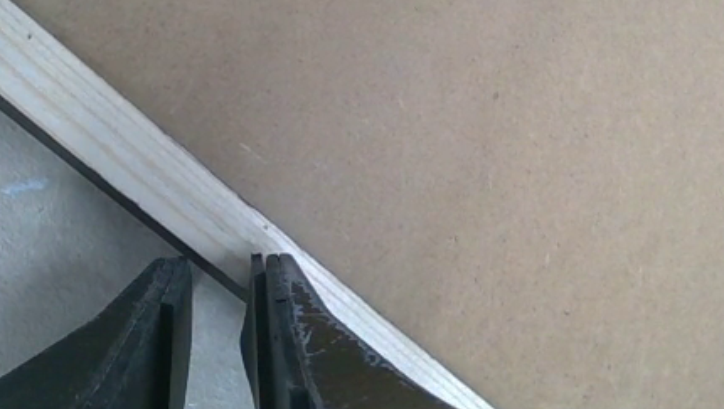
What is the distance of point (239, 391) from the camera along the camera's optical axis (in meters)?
0.169

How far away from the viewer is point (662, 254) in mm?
230

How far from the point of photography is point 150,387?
0.096 meters

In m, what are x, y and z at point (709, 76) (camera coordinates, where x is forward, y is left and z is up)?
(0.237, -0.106, 0.040)

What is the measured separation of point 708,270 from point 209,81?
170 mm

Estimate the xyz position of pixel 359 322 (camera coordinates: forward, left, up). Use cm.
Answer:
(17.1, 0.2, -2.7)

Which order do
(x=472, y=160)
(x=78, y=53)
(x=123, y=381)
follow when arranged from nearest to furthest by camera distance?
(x=123, y=381), (x=78, y=53), (x=472, y=160)

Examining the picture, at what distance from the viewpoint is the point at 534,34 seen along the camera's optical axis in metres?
0.200

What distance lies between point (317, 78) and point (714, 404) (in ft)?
0.557

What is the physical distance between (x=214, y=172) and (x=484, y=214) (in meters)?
0.075

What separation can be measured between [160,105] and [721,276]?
185mm

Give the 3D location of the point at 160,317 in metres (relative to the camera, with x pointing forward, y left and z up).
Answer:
(0.107, 0.030, -0.017)

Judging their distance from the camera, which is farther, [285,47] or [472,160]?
[472,160]

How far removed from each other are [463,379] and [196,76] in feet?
0.340

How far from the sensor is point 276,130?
0.534 feet

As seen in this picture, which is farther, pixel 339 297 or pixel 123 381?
pixel 339 297

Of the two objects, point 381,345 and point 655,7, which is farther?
point 655,7

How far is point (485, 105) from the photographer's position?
0.632 feet

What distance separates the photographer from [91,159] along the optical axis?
0.444ft

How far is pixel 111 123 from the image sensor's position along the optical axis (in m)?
0.136

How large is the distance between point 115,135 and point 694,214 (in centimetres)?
17.9

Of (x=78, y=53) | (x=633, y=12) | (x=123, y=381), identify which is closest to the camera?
(x=123, y=381)

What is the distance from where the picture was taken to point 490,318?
198mm
